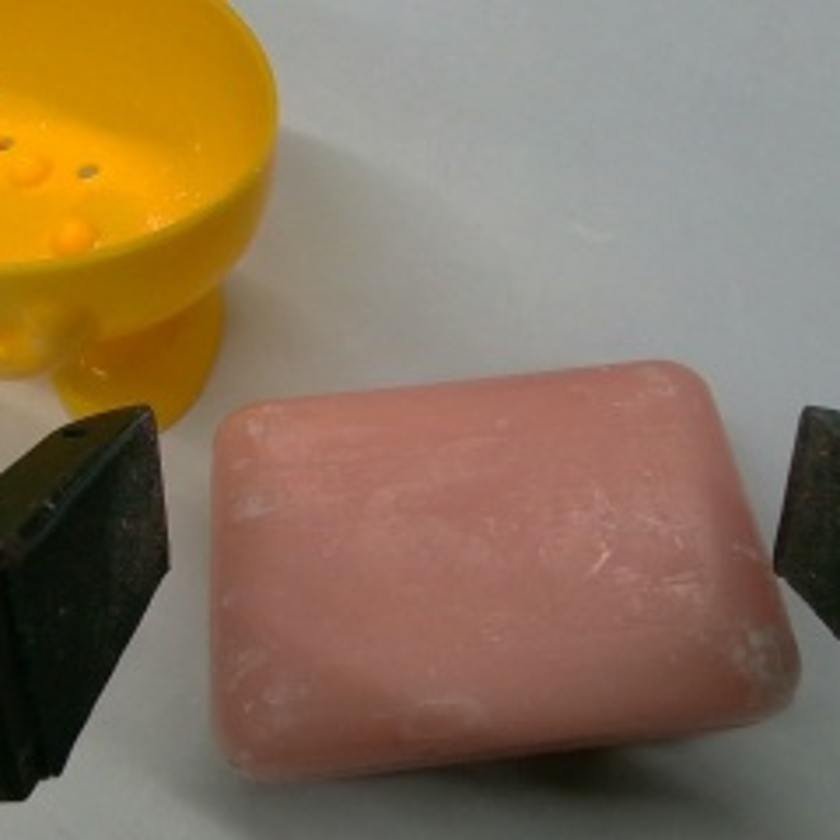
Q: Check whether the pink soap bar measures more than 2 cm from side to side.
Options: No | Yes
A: Yes
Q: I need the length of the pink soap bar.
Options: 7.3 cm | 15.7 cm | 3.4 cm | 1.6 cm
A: 7.3 cm
